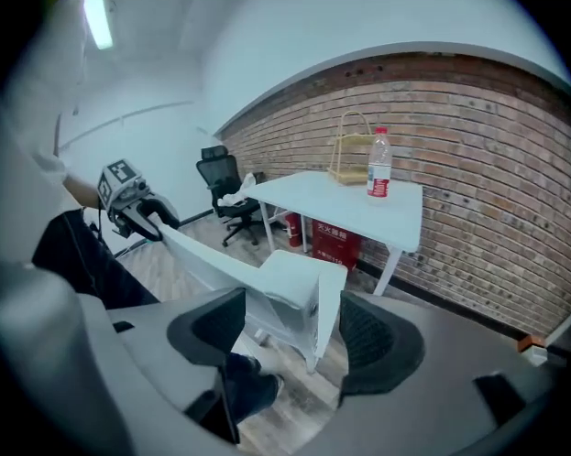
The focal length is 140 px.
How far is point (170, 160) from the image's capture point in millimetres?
1808

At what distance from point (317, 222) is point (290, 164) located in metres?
0.602

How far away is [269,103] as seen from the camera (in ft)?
3.332

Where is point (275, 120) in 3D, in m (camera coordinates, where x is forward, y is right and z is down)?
(1.071, -0.097, -0.980)

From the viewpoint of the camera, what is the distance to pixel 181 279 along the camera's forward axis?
3.893ft

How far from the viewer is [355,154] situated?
734mm

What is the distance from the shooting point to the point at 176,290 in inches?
42.02

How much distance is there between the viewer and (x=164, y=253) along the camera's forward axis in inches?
62.84

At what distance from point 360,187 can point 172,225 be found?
2.262 ft

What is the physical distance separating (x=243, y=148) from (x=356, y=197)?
177.9 centimetres

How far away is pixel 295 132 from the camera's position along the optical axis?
98.3 cm

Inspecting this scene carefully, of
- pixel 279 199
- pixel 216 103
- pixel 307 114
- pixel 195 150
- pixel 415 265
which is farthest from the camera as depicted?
pixel 195 150

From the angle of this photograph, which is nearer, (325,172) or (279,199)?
(279,199)

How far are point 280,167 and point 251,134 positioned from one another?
0.624 meters

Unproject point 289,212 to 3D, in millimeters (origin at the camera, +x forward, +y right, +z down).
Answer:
(1016, 27, -112)

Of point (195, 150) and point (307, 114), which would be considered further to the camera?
point (195, 150)

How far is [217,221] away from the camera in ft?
7.424

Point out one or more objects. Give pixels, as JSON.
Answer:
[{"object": "dark shoe", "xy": [249, 385]}]
